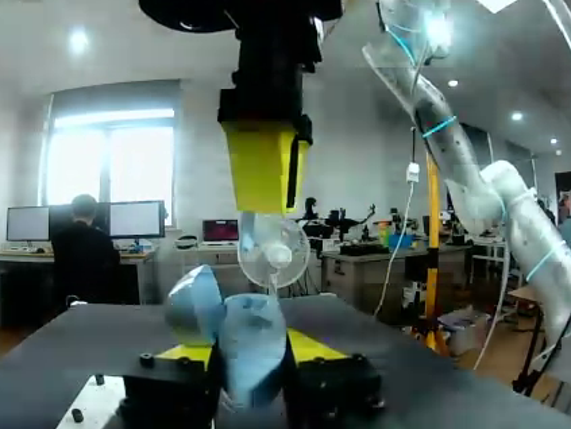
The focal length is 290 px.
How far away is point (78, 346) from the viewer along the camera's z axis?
338 millimetres

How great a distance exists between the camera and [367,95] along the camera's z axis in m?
3.209

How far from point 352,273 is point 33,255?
2437 millimetres

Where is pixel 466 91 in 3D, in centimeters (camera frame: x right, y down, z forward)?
(239.1, -159.0, 288.7)

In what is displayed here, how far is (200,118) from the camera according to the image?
2.756m

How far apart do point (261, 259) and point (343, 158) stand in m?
2.182

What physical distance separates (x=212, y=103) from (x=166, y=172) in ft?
2.886

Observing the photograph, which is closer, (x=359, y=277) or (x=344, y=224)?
(x=359, y=277)

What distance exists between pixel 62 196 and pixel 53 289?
5.372 ft

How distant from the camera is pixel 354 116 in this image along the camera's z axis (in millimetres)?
3140

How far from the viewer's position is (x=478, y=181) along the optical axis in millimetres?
490

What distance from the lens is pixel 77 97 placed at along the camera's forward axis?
2.374 metres

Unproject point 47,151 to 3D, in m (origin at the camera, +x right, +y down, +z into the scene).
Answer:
(-2.639, -0.755, 2.319)

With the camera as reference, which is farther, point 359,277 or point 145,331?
point 359,277

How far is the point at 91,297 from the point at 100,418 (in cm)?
152.2

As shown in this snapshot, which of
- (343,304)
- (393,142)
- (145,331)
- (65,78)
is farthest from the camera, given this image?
(393,142)

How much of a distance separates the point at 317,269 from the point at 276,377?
2072mm

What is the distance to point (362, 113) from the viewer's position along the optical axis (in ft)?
10.395

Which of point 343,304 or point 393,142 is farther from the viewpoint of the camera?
point 393,142

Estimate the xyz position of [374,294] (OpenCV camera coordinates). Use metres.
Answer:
(0.539, 0.469, 1.592)

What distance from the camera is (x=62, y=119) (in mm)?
2350

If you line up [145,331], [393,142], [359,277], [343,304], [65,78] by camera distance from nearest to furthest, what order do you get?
1. [145,331]
2. [343,304]
3. [359,277]
4. [65,78]
5. [393,142]

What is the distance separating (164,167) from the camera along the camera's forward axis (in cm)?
271.9
